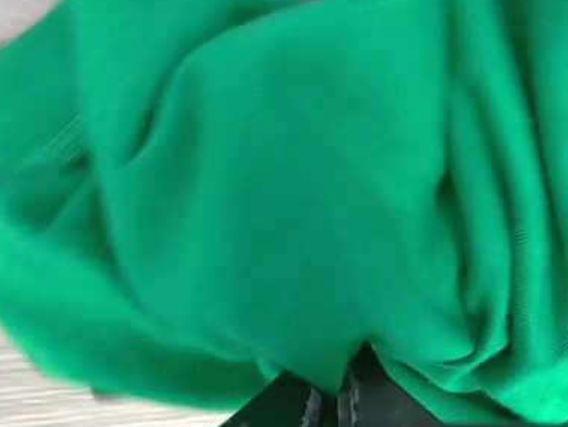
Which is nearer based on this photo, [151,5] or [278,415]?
[278,415]

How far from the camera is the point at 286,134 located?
126mm

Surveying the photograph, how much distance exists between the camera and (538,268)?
12.6 cm

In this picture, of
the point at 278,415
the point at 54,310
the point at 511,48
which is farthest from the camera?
the point at 54,310

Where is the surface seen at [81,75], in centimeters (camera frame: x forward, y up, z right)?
(13.2, 2.8, -4.2)

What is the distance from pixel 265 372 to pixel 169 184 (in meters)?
0.050

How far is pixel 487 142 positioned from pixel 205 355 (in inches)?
3.34

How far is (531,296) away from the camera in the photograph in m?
0.126

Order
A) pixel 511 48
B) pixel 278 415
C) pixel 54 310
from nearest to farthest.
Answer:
pixel 278 415, pixel 511 48, pixel 54 310

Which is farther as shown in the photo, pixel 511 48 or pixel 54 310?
pixel 54 310

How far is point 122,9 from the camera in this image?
0.130m

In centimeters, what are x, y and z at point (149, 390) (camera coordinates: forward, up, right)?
(15.4, -4.6, -3.5)

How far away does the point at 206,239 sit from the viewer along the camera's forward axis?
13.0 cm

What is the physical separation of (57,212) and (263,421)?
8.1cm

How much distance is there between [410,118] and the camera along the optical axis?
0.411 ft

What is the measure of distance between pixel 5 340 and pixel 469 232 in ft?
0.419

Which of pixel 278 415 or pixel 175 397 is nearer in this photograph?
pixel 278 415

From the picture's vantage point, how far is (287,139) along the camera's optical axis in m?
0.126

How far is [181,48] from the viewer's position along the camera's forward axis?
131mm

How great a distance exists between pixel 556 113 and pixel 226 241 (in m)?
0.075

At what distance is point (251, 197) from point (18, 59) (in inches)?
2.31

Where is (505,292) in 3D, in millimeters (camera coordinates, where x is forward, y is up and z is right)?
(128, -18, 50)

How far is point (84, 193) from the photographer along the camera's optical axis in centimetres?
14.1
